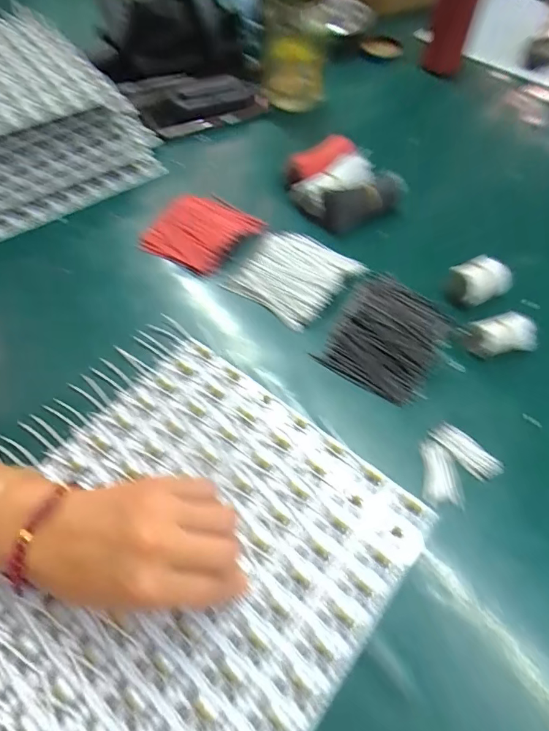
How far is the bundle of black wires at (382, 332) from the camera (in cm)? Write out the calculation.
Opposite edges: (416, 292), (359, 386)
Physical span ≈ 10.0 cm
Apparent span = √((416 - 359)² + (386 - 292)²) = 110 px
Focal length ≈ 440 px
Depth = focal length · physical span / apparent span = 440 · 10.0 / 110 = 40.0 cm
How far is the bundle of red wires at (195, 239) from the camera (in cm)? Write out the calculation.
Opposite edges: (140, 244), (265, 226)
Physical span ≈ 13.7 cm
Apparent span = √((265 - 140)² + (244 - 226)²) = 126 px
Depth = focal length · physical span / apparent span = 440 · 13.7 / 126 = 47.8 cm
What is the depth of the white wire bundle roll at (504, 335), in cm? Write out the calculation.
Opposite edges: (464, 340), (537, 329)
Physical span ≈ 6.6 cm
Apparent span = √((537 - 464)² + (340 - 329)²) = 74 px
Depth = focal length · physical span / apparent span = 440 · 6.6 / 74 = 39.2 cm
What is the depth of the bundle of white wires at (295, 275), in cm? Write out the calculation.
Opposite edges: (222, 284), (368, 270)
Physical span ≈ 14.6 cm
Apparent span = √((368 - 222)² + (284 - 270)²) = 147 px
Depth = focal length · physical span / apparent span = 440 · 14.6 / 147 = 43.7 cm
